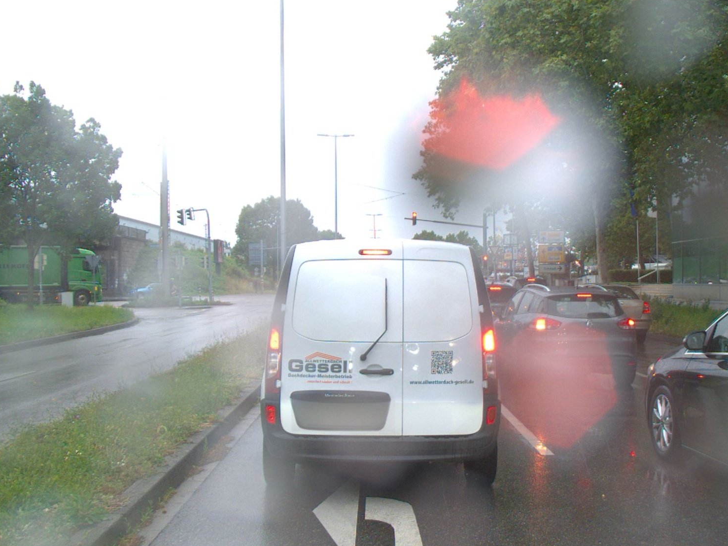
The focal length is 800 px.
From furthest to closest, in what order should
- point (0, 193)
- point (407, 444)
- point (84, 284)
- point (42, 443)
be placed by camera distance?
point (84, 284) > point (0, 193) > point (42, 443) > point (407, 444)

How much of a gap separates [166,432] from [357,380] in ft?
7.83

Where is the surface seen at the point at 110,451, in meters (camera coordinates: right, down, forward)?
(-1.94, 1.30, 6.17)

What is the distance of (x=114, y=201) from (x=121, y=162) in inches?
71.7

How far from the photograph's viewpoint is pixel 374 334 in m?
5.48

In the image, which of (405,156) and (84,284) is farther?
(84,284)

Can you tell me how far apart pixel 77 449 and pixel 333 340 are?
2205mm

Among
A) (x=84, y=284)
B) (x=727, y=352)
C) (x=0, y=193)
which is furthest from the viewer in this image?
(x=84, y=284)

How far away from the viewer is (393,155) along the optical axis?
548cm

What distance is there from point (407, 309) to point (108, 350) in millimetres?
16324

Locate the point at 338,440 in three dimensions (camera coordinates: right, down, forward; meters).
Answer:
(-0.17, 1.08, 5.40)

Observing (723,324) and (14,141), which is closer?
(723,324)

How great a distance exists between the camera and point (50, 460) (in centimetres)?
587

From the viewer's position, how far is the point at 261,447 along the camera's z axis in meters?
5.43

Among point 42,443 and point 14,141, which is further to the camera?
point 14,141

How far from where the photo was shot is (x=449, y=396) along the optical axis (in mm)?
5438

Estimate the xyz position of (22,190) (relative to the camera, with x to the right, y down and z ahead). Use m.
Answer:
(-14.78, -3.41, 35.09)

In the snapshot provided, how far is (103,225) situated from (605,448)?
24814 millimetres

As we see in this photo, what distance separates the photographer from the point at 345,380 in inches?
214

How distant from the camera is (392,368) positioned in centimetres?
545

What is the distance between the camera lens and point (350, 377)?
543 cm

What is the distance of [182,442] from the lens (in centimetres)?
669

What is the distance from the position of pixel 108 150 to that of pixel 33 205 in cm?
567
